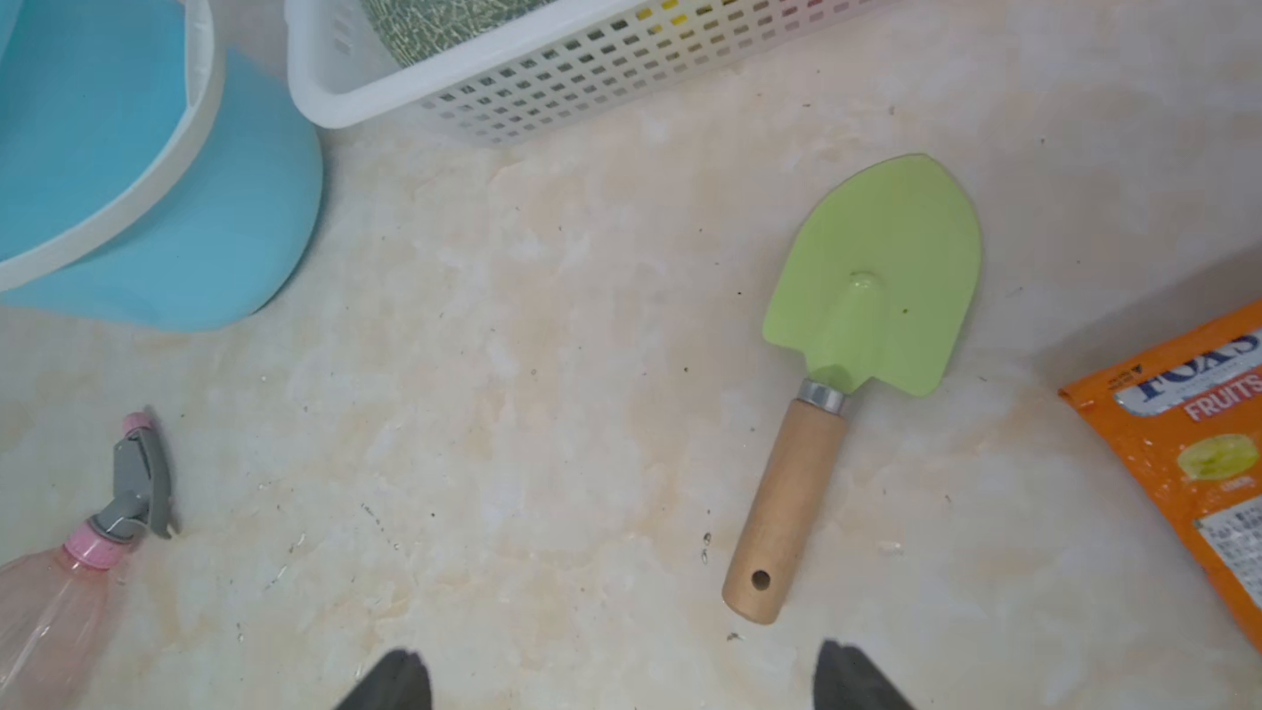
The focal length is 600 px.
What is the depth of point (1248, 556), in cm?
17.0
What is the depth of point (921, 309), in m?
0.231
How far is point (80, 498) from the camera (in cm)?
42.3
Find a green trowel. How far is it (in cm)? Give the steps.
Pixel: (881, 270)
Edges: (748, 618), (926, 157)
Size in pixels = sqrt((926 - 748)^2 + (618 - 157)^2) = 494 px
Real size: about 18.6 cm
Depth = focal length * real size / size in pixels = 600 * 18.6 / 494 = 22.6 cm
